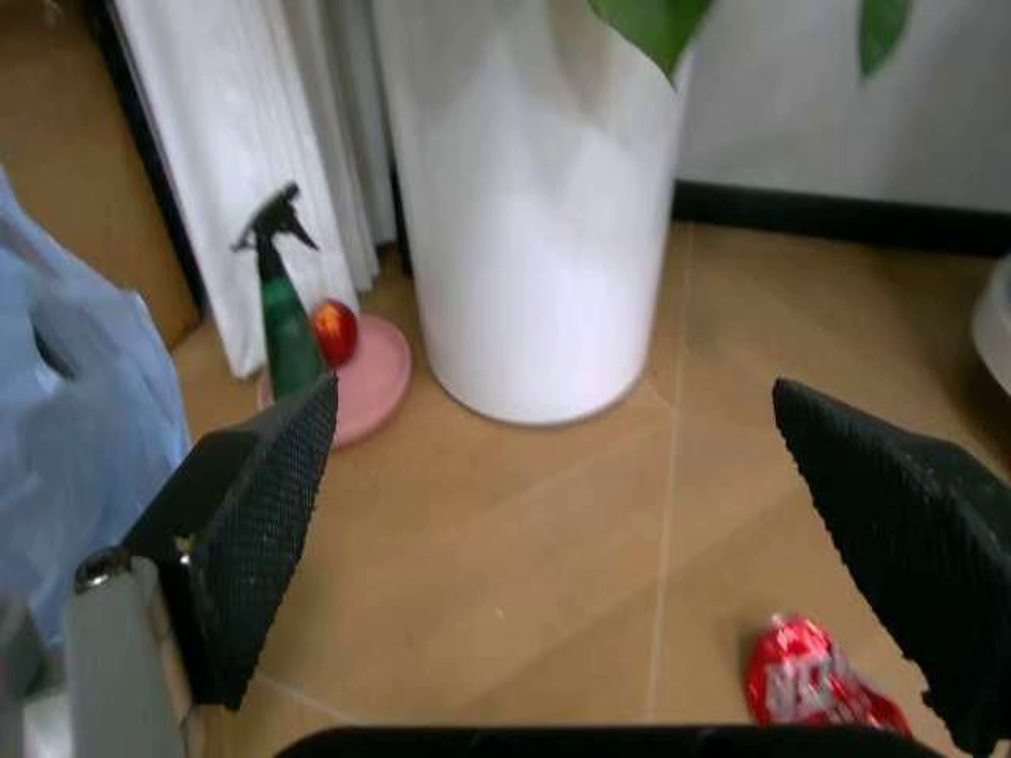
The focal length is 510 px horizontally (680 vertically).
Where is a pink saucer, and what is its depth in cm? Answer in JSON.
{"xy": [373, 379], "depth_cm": 72.7}
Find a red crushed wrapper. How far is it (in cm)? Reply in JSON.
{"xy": [801, 679], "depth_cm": 42.6}
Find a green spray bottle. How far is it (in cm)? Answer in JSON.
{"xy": [296, 363], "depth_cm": 66.0}
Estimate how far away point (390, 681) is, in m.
0.487
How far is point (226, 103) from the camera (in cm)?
63.0
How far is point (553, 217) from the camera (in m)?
0.529
